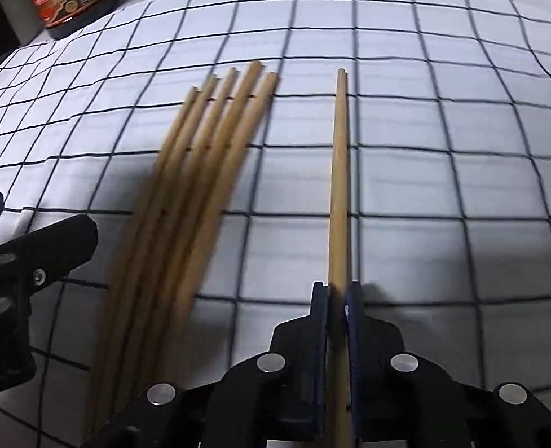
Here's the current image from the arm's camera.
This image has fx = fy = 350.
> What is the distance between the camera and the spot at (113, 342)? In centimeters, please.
Roughly 13.2cm from the viewpoint.
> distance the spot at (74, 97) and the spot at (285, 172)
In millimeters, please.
Around 203mm, point to point.
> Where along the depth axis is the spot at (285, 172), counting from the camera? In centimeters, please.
The depth is 16.2cm.
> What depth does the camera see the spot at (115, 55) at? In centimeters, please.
The depth is 25.2cm.
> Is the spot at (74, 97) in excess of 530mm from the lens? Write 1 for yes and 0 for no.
0
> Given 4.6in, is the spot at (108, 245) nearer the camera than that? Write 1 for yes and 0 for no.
0
